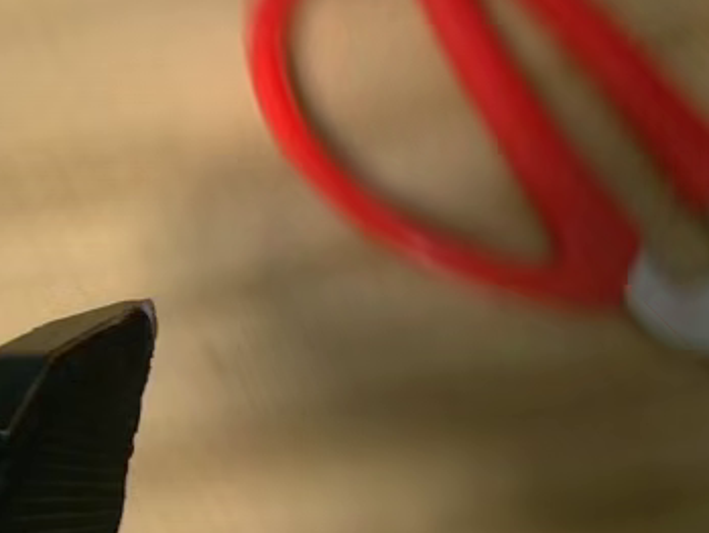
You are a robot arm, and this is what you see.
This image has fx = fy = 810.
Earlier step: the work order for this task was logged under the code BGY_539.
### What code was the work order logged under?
BGY_539

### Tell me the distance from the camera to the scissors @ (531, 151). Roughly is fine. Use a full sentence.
The camera depth at the scissors @ (531, 151) is 13 cm.

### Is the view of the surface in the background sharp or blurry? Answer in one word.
Blurry

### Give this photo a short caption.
Red-handled tool near a dark gripper tip

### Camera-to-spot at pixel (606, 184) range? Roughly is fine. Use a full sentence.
In this image, the depth of the spot at pixel (606, 184) is roughly 13 cm.

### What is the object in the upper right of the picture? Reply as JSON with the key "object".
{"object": "scissors"}

